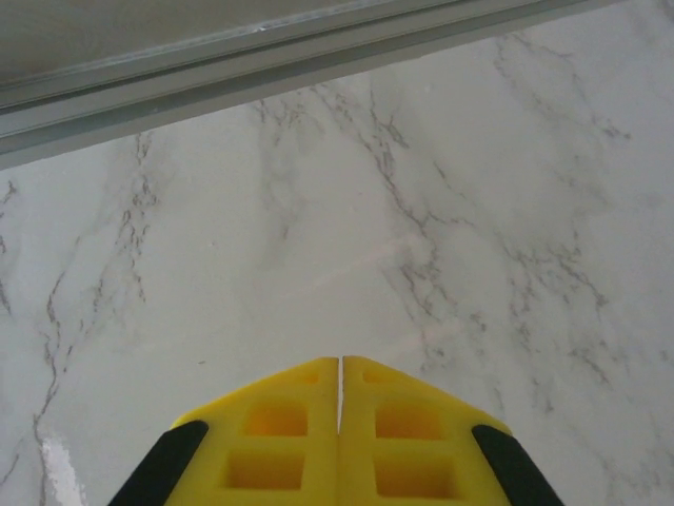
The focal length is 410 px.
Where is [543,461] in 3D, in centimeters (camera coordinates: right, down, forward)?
(8.2, 8.2, 16.0)

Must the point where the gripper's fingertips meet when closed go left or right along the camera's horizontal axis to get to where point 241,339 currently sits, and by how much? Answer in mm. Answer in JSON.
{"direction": "left", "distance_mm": 36}

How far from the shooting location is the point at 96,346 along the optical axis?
144 mm

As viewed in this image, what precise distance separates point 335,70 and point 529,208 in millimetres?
112

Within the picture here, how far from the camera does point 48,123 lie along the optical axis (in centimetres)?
17.0

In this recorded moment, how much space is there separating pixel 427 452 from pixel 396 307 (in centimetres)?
10.8

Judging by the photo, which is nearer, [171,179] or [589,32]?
[171,179]

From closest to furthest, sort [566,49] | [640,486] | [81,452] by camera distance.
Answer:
[81,452] < [640,486] < [566,49]

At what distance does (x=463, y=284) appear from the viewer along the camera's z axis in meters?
0.174

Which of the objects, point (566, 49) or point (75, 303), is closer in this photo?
point (75, 303)

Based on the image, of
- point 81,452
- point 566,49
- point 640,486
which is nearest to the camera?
point 81,452

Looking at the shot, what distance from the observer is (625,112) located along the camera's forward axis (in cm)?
21.7

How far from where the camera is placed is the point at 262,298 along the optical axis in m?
0.158

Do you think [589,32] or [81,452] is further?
[589,32]

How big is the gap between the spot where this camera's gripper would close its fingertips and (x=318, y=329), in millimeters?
64

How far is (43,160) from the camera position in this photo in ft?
0.519

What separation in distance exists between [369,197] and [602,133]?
133 millimetres

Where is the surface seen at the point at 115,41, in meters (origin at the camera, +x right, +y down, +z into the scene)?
(-0.110, -0.105, 0.205)

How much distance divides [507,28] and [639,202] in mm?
114

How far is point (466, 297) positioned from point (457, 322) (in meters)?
0.011

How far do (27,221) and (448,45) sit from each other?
0.675ft

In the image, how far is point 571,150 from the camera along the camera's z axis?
0.204 m

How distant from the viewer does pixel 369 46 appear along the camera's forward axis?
0.208 m

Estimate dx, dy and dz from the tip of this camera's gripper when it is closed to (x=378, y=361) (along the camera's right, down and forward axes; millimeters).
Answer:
(16, 13, 64)

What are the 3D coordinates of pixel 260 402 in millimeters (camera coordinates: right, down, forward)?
(-13, 26, 72)

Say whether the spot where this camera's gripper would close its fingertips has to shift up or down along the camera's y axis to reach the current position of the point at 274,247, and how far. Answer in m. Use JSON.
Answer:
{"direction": "up", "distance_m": 0.031}

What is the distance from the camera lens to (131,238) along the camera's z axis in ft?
0.511
